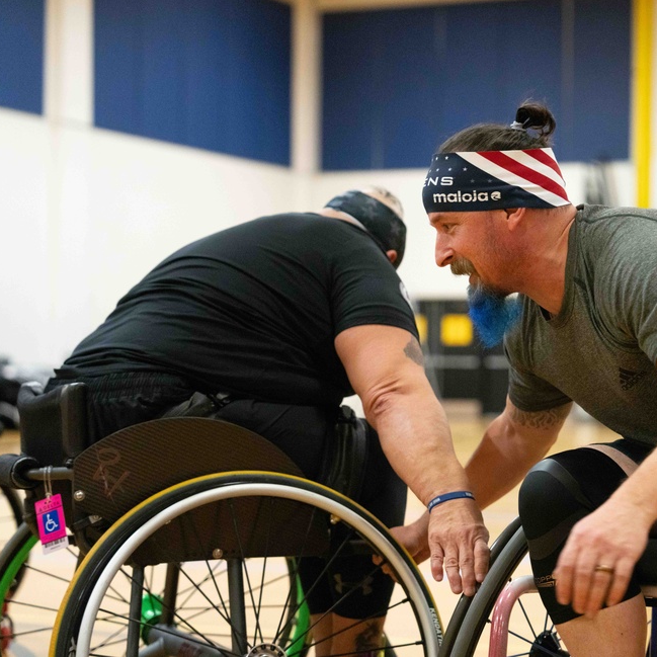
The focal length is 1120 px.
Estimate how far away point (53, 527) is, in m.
1.824
